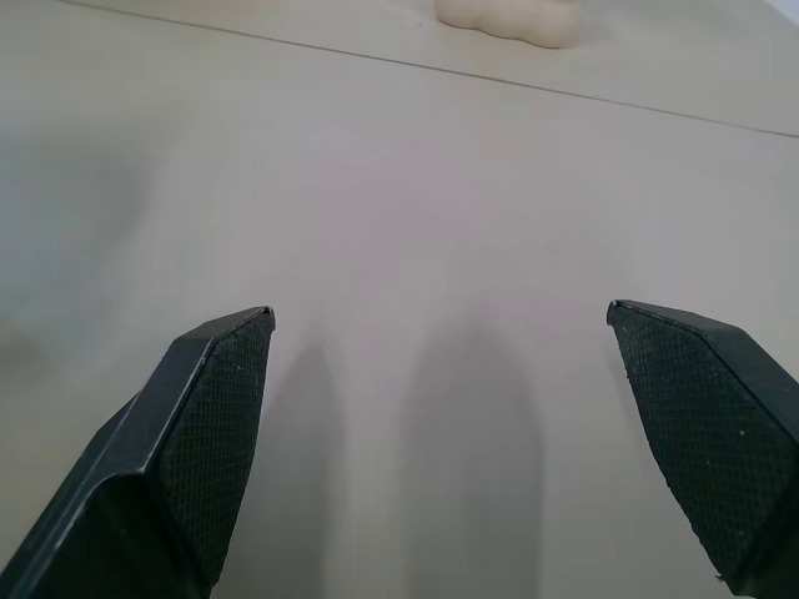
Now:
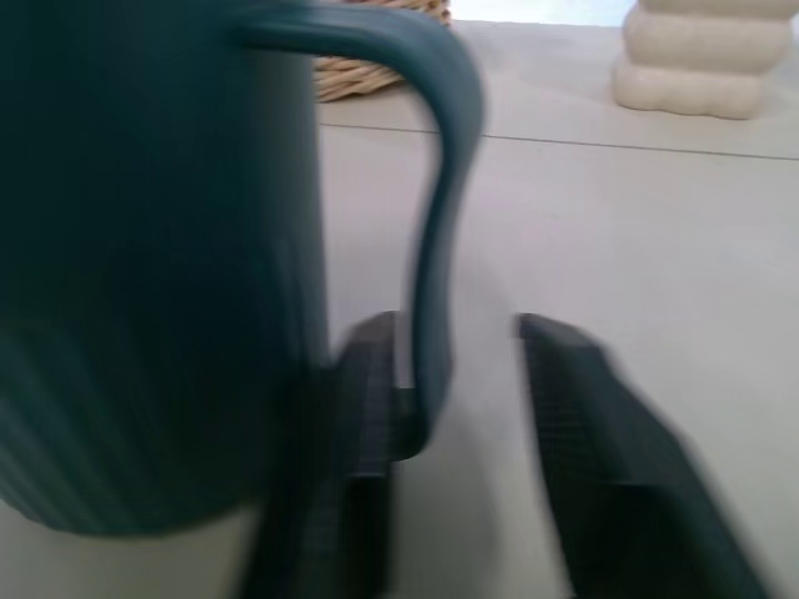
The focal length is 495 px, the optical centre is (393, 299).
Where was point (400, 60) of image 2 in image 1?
out of view
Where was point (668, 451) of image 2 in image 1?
on the gripper
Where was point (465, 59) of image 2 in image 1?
out of view
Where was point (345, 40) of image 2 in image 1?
out of view
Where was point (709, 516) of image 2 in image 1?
on the gripper
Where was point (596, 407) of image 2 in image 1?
on the gripper
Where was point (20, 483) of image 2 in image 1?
out of view
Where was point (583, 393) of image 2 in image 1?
on the gripper
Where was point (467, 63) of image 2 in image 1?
out of view
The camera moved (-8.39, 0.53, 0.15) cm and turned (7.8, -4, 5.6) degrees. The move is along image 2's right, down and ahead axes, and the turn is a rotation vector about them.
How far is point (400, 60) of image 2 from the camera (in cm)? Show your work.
In image 1: out of view, so can't triangulate
Estimated depth ≈ 5.7 cm
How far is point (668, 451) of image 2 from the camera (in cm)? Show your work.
In image 1: it moves with the camera, so can't triangulate
Estimated depth ≈ 6.3 cm
